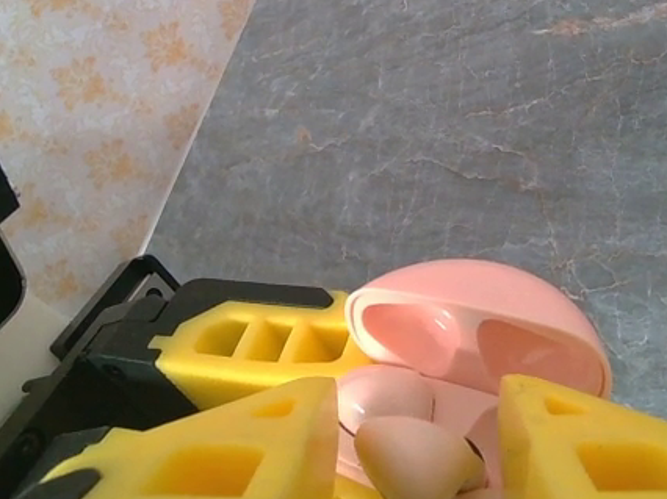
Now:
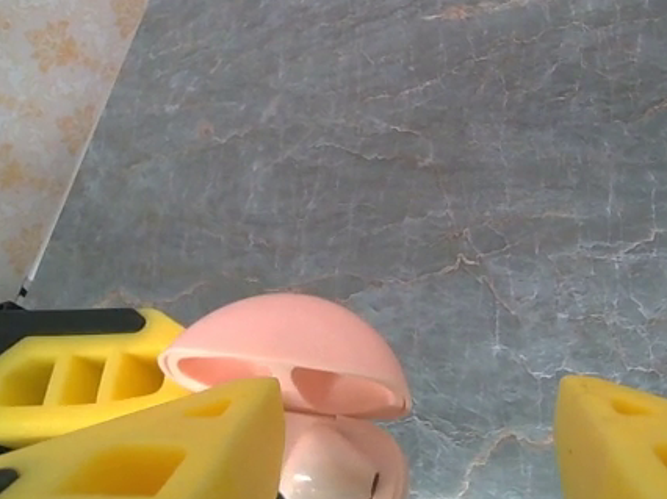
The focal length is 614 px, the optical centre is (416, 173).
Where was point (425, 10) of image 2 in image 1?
[534, 23]
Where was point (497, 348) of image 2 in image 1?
hidden
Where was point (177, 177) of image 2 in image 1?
[274, 181]
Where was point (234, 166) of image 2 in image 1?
[330, 175]
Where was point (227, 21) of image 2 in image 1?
[329, 27]
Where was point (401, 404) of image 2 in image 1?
moved
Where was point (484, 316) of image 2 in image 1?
hidden
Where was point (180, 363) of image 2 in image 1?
moved
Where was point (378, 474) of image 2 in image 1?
moved
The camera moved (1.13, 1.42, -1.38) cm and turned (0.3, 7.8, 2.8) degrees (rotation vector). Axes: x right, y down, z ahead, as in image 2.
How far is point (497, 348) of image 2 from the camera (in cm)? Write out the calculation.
Match in image 1: hidden, so can't triangulate
Estimated depth ~ 32.1 cm
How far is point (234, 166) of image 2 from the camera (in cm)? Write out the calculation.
Match in image 1: (330, 175)
Lens distortion: small
Corrected for the turn = (330, 175) rotated by (-0.3, -7.8, -2.8) degrees = (243, 185)
Disparity in y = 185 - 166 = 19 px
Pixels from centre = 185 - 173 = 12 px
Depth = (focal length * move down - pixels from centre * move ahead) / disparity = (614 * 1.42 - 12 * (-1.38)) / 19 = (871.88 - (-16.56)) / 19 = 888.44 / 19 = 46.8 cm
